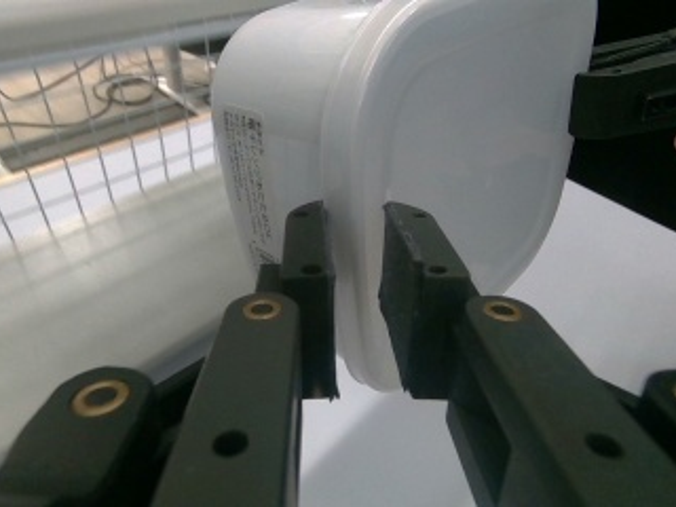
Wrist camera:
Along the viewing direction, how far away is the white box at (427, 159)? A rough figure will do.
146 millimeters
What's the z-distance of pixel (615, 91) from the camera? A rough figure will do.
169 millimeters
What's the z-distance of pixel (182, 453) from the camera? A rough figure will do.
48 millimeters
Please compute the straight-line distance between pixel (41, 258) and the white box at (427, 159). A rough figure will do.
294 millimeters
